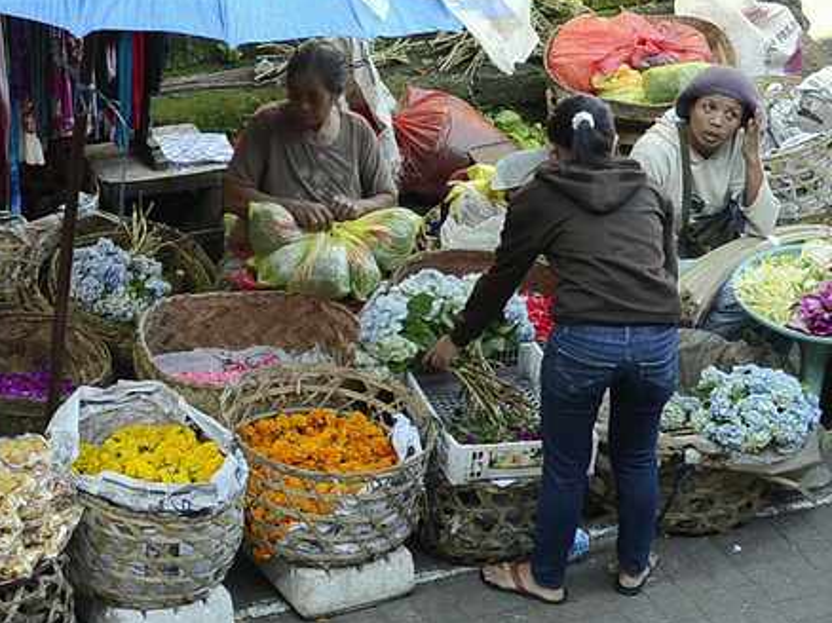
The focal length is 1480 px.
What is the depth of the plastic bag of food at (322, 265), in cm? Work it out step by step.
Edges: (324, 232), (324, 298)
True size: about 25.2 cm
Apparent size = 298 - 232 = 66 px
Distance from the camera = focal length * true size / apparent size = 1480 * 25.2 / 66 = 565.1 cm
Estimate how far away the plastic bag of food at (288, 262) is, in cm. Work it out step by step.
Edges: (311, 236), (277, 288)
True size: about 24.1 cm
Apparent size = sqrt((311 - 277)^2 + (288 - 236)^2) = 62 px
Distance from the camera = focal length * true size / apparent size = 1480 * 24.1 / 62 = 575.3 cm
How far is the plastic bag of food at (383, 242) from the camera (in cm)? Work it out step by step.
Edges: (341, 222), (391, 272)
True size: about 28.0 cm
Apparent size = sqrt((391 - 341)^2 + (272 - 222)^2) = 71 px
Distance from the camera = focal length * true size / apparent size = 1480 * 28.0 / 71 = 583.7 cm
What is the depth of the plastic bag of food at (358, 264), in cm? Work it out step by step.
Edges: (343, 228), (361, 301)
True size: about 29.2 cm
Apparent size = sqrt((361 - 343)^2 + (301 - 228)^2) = 75 px
Distance from the camera = focal length * true size / apparent size = 1480 * 29.2 / 75 = 576.2 cm
